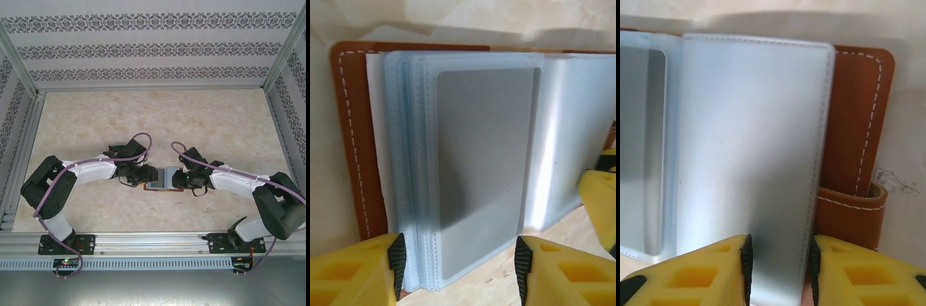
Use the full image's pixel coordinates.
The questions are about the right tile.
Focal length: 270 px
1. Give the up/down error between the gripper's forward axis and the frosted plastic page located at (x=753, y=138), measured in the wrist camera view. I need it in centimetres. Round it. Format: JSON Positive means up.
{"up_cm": 4}
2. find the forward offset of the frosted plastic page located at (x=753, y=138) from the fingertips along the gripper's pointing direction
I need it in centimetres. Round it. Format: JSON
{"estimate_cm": 1}
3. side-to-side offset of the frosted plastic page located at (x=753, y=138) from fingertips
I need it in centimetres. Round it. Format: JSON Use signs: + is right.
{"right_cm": -1}
